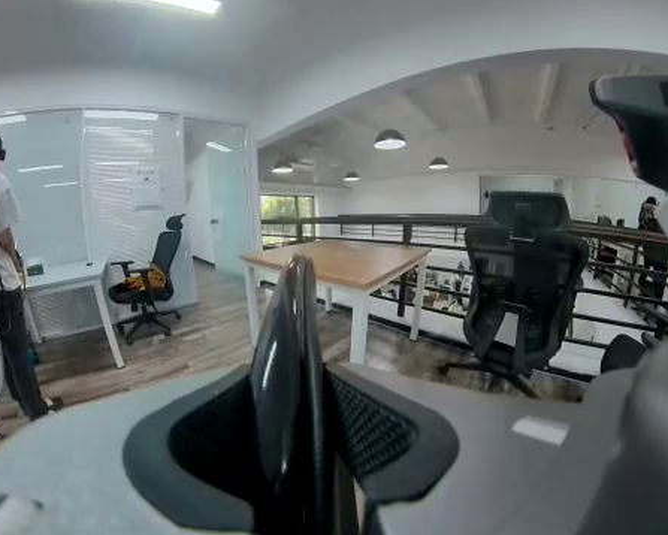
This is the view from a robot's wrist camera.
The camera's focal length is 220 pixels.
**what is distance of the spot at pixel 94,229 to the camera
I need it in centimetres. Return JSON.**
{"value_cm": 149.8}

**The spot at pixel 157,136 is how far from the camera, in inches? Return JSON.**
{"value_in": 72.9}

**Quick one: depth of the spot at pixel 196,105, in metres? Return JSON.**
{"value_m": 2.128}

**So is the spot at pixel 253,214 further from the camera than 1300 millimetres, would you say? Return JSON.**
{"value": true}

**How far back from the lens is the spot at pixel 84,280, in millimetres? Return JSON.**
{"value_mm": 950}

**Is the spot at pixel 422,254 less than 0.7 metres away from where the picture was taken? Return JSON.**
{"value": false}

